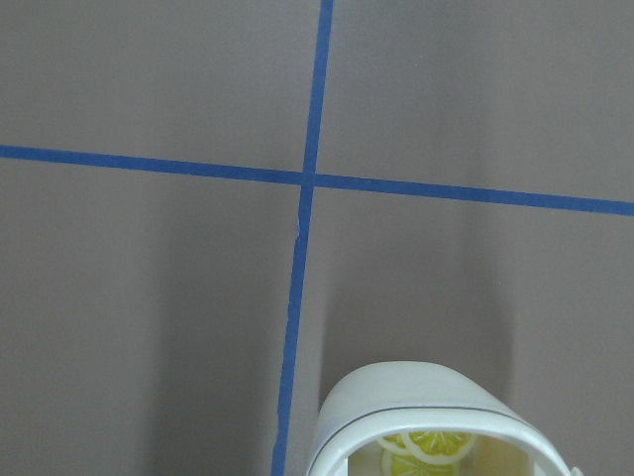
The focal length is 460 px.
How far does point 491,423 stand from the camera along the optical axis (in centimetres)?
21.2

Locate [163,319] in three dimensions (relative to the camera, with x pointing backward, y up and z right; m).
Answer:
(-0.358, -0.065, -0.121)

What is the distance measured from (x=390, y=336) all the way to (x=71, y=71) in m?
0.330

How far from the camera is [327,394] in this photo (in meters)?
0.352

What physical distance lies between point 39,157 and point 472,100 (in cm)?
34.6

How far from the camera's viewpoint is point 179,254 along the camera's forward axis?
1.179 feet

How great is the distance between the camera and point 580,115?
352 millimetres

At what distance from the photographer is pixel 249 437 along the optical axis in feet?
1.156

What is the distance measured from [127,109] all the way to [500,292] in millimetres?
325

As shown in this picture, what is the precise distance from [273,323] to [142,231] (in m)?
0.127

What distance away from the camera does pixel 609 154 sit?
13.77 inches

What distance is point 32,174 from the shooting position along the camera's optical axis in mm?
366

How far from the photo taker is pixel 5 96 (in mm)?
370

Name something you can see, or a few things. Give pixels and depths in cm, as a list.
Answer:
- bowl (425,425): 21.4 cm

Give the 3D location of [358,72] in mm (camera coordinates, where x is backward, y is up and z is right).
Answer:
(-359, 128, 31)
